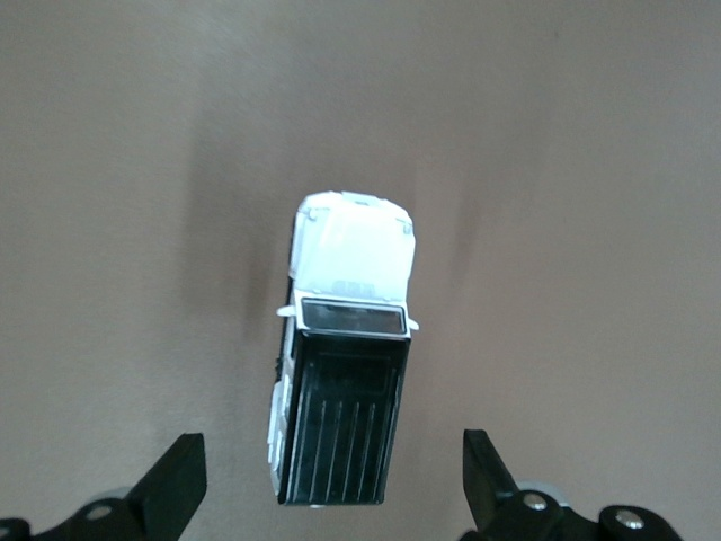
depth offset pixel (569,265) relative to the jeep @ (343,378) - 69 millimeters.
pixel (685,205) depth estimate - 237 millimeters.
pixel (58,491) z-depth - 195 millimeters.
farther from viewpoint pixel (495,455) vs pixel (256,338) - Pixel (256,338).
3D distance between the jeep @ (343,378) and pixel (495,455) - 58 millimeters.
